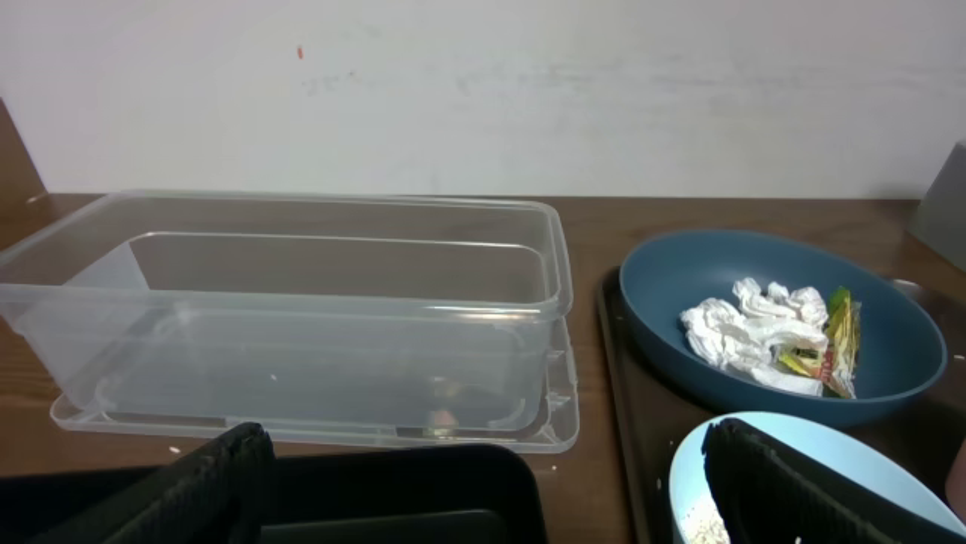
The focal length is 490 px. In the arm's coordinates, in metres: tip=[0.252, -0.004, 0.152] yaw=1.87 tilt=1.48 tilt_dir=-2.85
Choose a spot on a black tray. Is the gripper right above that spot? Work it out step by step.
Black tray: at (378, 491)
Going straight down, the gripper lands: below the picture
Offset right in the picture ≈ -0.050 m
Offset up in the picture ≈ 0.092 m
Picture right, in the arm's axes = (cos(yaw), sin(yaw)) = (cos(1.87), sin(1.87)) = (-0.295, 0.956)
Picture up, in the arm's axes = (-sin(yaw), cos(yaw)) = (-0.956, -0.295)
Move = offset right · picture right + offset up · picture up = -0.050 · (-0.295, 0.956) + 0.092 · (-0.956, -0.295) = (-0.073, -0.075) m
New position = tip + move = (0.252, -0.004) + (-0.073, -0.075) = (0.179, -0.079) m
Length of the move = √((-0.073)² + (-0.075)²) = 0.105 m
Lined up (within 0.02 m)? 0.105 ≥ 0.02, so no
